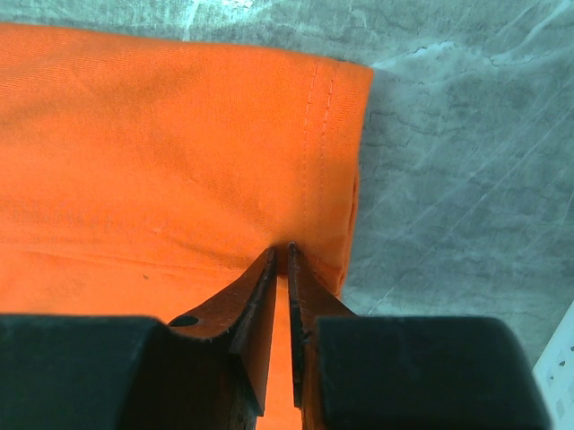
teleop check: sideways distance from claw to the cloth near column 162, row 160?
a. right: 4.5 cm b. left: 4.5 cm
b. left: 4.5 cm
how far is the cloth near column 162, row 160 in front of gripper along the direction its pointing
1.9 cm
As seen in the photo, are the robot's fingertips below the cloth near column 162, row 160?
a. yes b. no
a. yes
